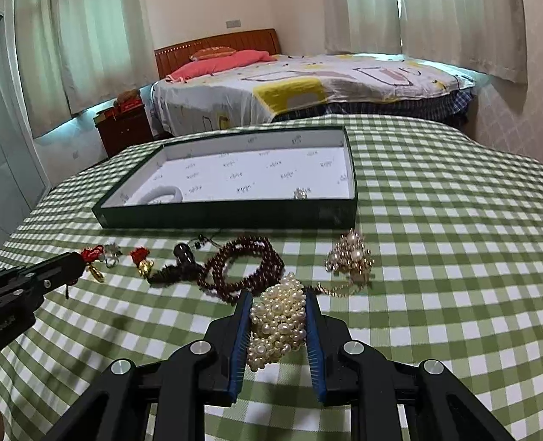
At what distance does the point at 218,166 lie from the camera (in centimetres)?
40.2

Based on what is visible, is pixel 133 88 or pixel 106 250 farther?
pixel 133 88

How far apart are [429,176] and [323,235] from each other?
0.188 metres

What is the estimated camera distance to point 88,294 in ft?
0.721

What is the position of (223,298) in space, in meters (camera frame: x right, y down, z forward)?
(-0.038, 0.061, 0.199)

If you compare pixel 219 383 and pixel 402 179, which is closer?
pixel 219 383

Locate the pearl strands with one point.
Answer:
(278, 320)

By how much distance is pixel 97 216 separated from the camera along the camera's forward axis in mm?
301

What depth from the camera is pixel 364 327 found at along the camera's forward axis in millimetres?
161

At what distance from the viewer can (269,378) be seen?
0.469 ft

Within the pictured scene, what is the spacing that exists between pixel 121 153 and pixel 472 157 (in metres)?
0.883

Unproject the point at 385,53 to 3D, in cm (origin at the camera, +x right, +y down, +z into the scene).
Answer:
(80.3, -121.6, 148.8)

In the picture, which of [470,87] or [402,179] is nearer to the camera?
[402,179]

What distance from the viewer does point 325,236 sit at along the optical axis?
0.791ft

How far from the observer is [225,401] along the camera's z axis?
6.1 cm

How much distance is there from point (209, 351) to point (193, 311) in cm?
13.2

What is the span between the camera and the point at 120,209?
0.282m

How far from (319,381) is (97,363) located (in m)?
0.194
